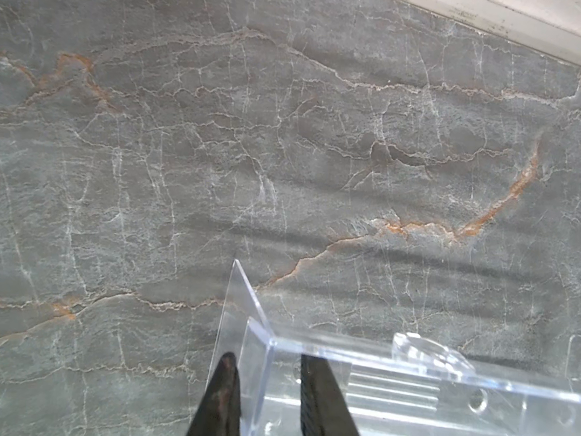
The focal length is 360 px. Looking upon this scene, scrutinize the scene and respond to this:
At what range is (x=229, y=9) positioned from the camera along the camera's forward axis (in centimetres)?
16.7

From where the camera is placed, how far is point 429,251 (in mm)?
208

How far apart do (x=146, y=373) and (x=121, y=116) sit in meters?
0.109

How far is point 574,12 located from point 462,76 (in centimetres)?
9.9

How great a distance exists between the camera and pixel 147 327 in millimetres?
168

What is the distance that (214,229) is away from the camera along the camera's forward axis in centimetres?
17.3

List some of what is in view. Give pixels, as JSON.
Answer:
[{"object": "clear acrylic rack", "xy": [486, 417]}]

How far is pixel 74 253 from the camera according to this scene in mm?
157

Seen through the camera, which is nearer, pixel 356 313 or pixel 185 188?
pixel 185 188

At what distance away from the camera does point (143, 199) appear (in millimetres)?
163

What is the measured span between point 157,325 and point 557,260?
0.768ft

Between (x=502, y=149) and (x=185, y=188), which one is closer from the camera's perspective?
(x=185, y=188)

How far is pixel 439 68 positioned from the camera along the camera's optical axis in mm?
203

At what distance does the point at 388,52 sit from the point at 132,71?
0.134 meters

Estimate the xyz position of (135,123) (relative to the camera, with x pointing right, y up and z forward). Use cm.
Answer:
(-7.1, 4.1, 15.9)

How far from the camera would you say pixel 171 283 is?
169 mm

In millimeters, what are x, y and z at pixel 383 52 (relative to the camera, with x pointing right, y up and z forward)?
(50, 86, 192)

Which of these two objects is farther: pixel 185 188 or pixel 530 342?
pixel 530 342
